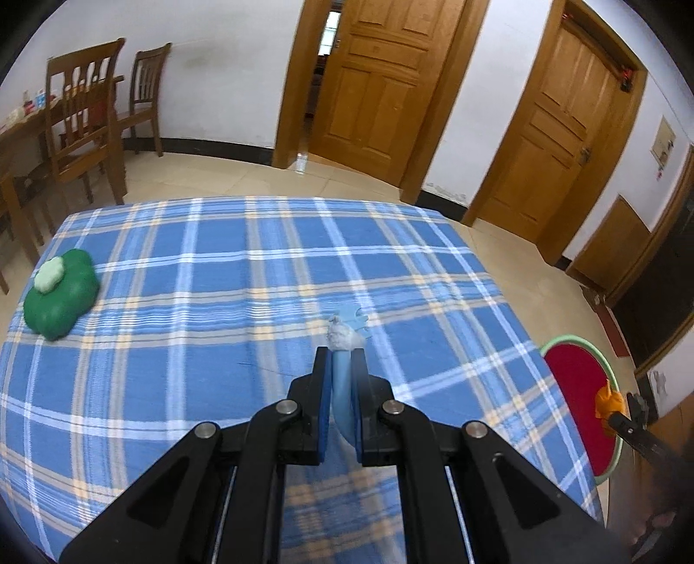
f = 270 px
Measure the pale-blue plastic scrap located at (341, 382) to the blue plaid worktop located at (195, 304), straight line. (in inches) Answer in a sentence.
The actual distance between the pale-blue plastic scrap located at (341, 382) and the blue plaid worktop located at (195, 304) is close to 5.5 inches.

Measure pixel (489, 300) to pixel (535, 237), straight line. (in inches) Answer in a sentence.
The actual distance between pixel (489, 300) and pixel (535, 237) is close to 87.6 inches.

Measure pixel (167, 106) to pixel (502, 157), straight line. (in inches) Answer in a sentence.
The actual distance between pixel (167, 106) and pixel (502, 157) is close to 92.4 inches.

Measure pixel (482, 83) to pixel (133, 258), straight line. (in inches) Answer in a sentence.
The actual distance between pixel (482, 83) and pixel (133, 258) is close to 66.8 inches.

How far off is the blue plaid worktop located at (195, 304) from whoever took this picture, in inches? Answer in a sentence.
The picture puts the blue plaid worktop located at (195, 304) at a depth of 7.3 inches.

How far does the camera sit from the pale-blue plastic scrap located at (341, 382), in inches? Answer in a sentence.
The pale-blue plastic scrap located at (341, 382) lies at roughly 4.3 inches from the camera.

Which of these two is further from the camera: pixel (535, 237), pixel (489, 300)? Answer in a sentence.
Of the pair pixel (535, 237) and pixel (489, 300), the one farther out is pixel (535, 237).

